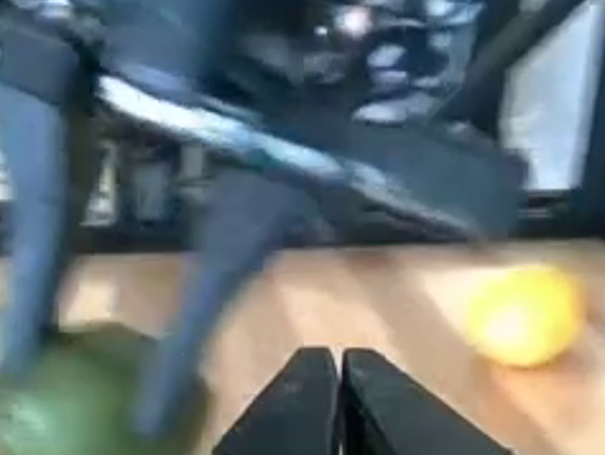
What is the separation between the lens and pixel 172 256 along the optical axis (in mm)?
600

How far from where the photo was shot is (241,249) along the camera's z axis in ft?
0.66

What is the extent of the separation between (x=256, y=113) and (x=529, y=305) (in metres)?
0.30

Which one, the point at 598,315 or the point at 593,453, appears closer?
the point at 593,453

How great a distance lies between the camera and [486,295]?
0.47 meters

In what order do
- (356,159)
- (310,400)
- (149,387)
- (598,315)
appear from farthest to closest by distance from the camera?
(598,315) > (149,387) > (356,159) > (310,400)

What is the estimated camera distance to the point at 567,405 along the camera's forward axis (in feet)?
1.41

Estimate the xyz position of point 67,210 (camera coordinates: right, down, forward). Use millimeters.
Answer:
(-60, -4, 209)

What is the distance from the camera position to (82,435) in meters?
0.20

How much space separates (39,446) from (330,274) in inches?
15.40

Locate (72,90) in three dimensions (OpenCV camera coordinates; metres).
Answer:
(-0.057, -0.034, 0.203)

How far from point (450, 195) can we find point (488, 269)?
439 millimetres

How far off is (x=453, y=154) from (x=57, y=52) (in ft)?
0.32

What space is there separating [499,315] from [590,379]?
0.06m

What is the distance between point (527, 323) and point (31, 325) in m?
0.30

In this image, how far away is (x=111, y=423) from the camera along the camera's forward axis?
0.677ft

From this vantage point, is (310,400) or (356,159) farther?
(356,159)

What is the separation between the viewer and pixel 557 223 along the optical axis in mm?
678

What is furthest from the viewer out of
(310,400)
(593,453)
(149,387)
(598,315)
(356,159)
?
(598,315)

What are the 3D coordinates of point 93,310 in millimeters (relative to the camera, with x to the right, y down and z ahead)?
(-131, 52, 511)

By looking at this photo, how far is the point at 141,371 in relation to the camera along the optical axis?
21.5 centimetres

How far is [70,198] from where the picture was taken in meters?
0.21
